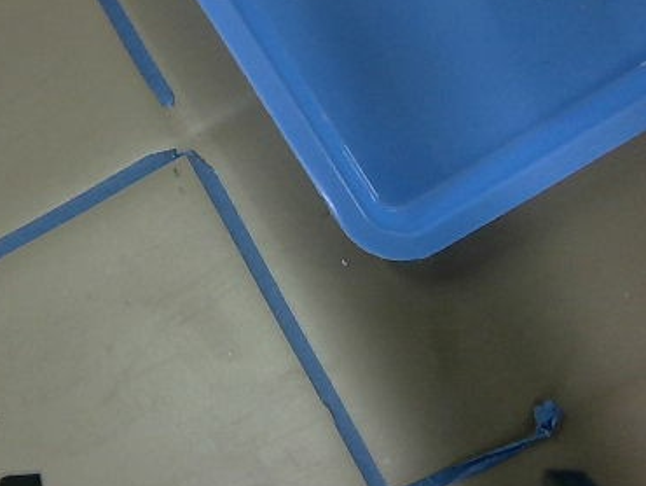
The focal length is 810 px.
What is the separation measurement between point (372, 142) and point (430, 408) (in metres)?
0.156

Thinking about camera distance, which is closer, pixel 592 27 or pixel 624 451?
pixel 592 27

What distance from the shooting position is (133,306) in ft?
1.541

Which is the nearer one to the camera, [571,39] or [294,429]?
[571,39]

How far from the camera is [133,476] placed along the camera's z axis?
1.597ft

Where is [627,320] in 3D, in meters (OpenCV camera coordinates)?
(0.167, 0.042, 0.472)

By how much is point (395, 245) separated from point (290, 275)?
6.8cm

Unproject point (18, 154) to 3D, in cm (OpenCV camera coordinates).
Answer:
(-17.7, -5.1, 45.5)

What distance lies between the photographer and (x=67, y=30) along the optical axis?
1.455 feet

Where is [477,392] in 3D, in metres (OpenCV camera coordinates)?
(0.087, 0.084, 0.479)

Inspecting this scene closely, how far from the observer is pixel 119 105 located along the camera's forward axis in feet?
1.479

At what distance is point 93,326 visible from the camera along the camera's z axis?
0.472 meters

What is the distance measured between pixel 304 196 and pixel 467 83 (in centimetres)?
10.8

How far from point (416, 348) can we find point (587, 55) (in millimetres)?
186

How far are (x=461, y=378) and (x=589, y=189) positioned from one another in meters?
0.126

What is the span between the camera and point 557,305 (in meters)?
0.471

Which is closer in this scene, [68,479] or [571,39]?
[571,39]

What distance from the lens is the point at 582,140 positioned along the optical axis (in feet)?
1.399

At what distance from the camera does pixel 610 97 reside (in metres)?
0.445

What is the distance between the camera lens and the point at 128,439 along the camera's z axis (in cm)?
48.3

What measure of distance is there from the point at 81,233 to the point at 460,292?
220 mm
